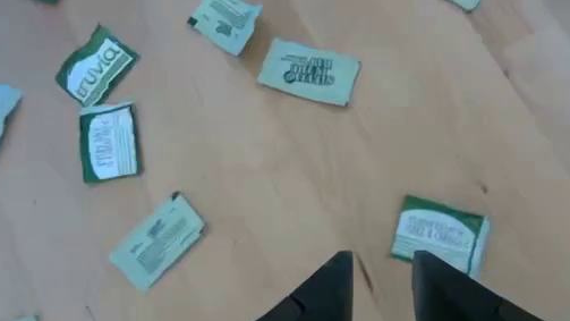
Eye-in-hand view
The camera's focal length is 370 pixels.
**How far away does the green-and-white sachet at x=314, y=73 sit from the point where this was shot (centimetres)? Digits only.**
23.7

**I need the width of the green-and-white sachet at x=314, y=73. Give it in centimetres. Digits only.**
3.3

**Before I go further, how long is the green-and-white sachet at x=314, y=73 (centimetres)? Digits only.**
6.2

